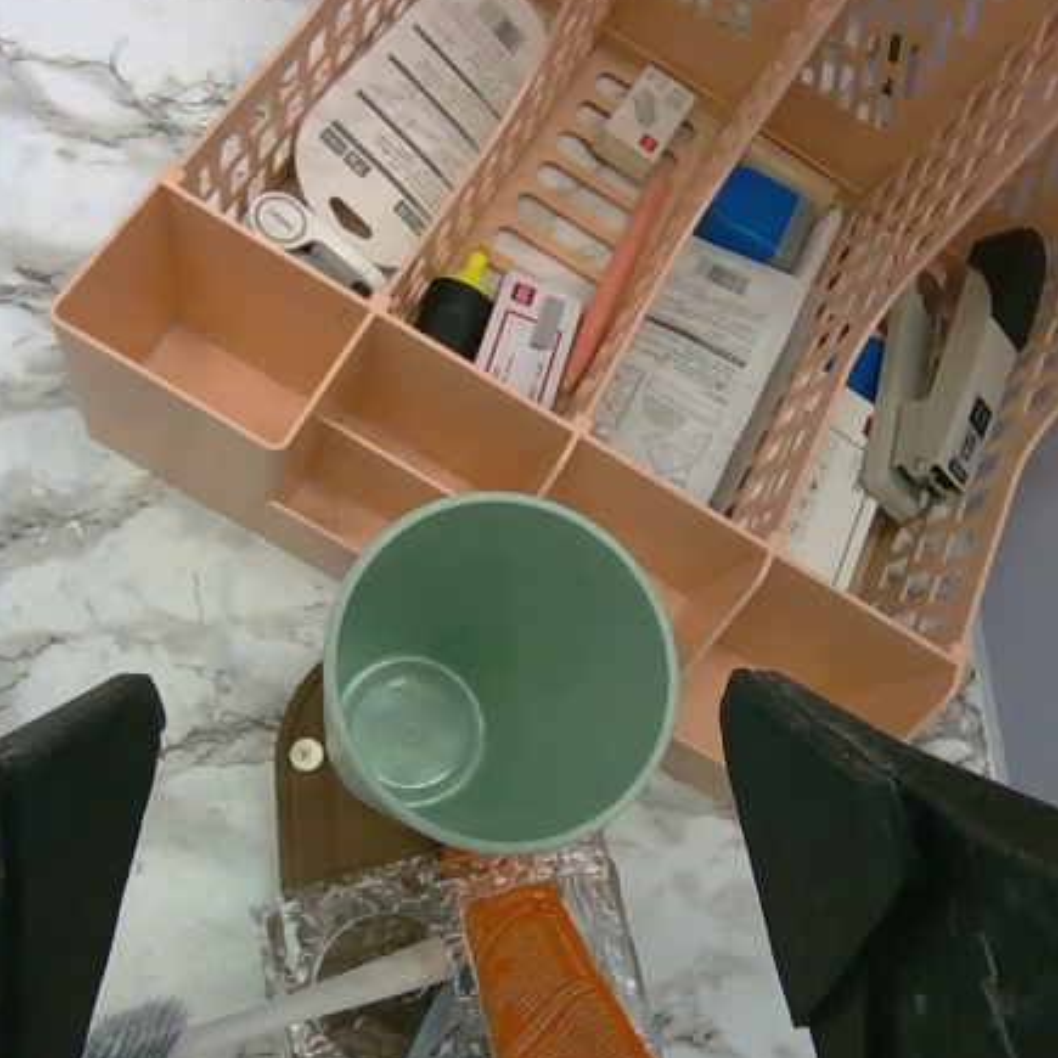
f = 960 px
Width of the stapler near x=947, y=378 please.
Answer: 57 millimetres.
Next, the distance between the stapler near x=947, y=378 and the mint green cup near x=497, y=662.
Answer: 243 millimetres.
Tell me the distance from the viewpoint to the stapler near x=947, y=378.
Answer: 412 millimetres.
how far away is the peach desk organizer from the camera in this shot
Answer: 373 millimetres.
